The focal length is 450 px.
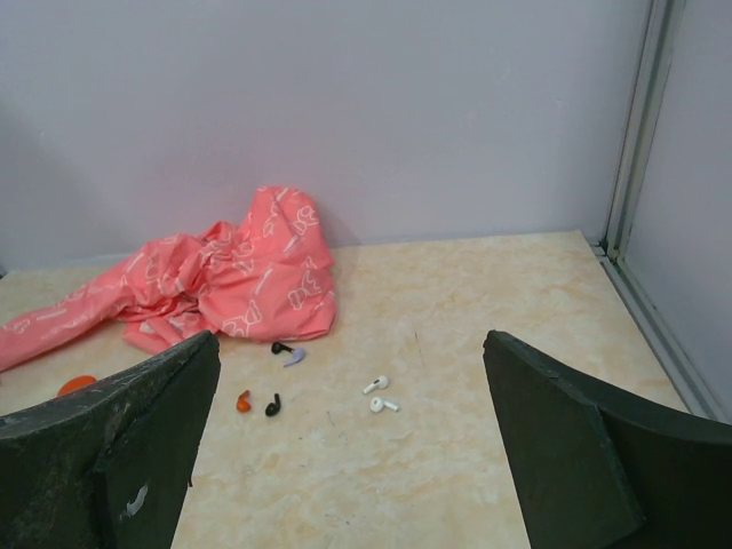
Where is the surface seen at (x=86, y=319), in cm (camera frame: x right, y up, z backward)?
(-41.7, -6.2, -66.3)

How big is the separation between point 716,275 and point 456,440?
34.0 cm

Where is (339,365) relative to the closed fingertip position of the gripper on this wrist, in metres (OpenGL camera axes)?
(-0.030, -0.090, -0.420)

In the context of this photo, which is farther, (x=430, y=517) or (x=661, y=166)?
(x=661, y=166)

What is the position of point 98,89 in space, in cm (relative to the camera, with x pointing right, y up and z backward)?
(-42.1, 29.8, -70.0)

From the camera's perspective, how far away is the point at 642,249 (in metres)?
0.66

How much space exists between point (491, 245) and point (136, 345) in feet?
1.86

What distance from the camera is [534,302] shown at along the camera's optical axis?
0.61 metres

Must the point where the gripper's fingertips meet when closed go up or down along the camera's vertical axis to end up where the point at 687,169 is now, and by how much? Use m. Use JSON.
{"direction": "up", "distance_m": 0.151}

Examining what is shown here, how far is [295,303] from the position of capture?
60.6 cm

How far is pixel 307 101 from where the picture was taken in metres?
0.68

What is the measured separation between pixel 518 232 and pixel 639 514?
74.3cm

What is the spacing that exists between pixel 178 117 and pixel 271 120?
15.2 centimetres

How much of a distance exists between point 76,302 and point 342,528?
1.911 ft

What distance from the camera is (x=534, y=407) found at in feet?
0.35

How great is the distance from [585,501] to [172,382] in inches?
3.74

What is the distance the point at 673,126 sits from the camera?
56.3 centimetres

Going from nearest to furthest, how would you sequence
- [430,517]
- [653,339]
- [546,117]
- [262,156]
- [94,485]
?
1. [94,485]
2. [430,517]
3. [653,339]
4. [546,117]
5. [262,156]

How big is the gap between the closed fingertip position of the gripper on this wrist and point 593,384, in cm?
7.5

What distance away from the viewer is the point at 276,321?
1.954ft

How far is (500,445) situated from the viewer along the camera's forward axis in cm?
44.6

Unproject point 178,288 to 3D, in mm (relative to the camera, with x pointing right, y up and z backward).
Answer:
(-262, -15, -627)

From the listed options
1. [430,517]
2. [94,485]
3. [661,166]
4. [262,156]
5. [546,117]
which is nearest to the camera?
[94,485]

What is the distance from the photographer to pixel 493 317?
0.60 m

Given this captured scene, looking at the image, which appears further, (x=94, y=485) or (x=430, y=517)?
(x=430, y=517)

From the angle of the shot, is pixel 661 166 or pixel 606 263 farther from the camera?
pixel 606 263

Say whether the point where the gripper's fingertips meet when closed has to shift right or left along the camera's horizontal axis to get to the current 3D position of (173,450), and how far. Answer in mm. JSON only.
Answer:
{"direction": "left", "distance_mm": 44}
